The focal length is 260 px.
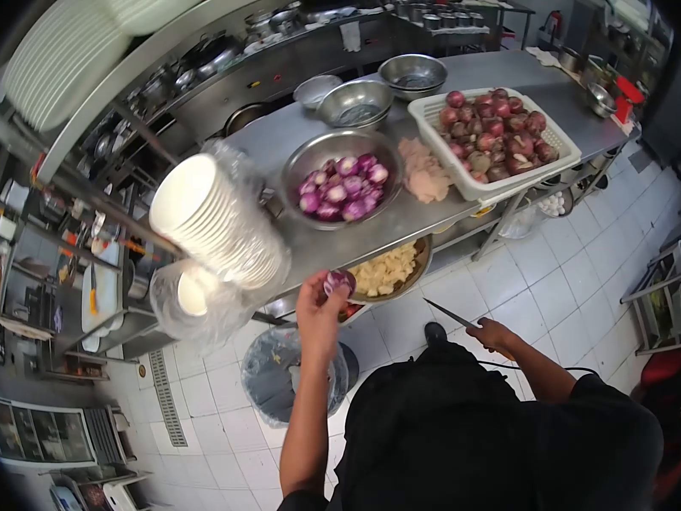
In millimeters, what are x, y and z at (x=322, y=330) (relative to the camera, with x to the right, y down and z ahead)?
(-25, 105, 355)

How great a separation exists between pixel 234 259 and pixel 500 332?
54.9 cm

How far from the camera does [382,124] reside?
710mm

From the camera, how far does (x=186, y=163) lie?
1.157ft

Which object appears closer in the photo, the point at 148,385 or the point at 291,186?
the point at 291,186

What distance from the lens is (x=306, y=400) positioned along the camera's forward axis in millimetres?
327

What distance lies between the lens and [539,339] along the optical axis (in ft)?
3.668

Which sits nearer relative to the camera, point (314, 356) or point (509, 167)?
point (314, 356)

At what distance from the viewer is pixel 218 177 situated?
13.22 inches

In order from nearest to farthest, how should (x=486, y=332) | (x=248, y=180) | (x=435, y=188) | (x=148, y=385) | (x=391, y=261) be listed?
(x=248, y=180) < (x=486, y=332) < (x=435, y=188) < (x=391, y=261) < (x=148, y=385)

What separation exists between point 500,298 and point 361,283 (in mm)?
941

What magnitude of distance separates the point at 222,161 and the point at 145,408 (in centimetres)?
212.8

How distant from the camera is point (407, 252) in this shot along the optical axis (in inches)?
33.81

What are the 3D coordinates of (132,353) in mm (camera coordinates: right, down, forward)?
(-1727, 795, 1534)

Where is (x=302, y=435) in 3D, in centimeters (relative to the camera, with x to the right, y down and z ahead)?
(-5.6, 26.1, 31.0)

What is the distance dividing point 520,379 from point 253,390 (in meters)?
0.858

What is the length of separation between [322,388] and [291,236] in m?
0.402

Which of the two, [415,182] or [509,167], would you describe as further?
[415,182]

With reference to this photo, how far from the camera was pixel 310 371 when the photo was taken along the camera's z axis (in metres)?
0.341

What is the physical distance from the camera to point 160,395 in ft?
4.592

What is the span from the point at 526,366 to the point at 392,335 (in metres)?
0.964

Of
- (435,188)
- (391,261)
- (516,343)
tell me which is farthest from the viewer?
(391,261)

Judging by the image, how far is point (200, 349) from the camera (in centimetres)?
47.0
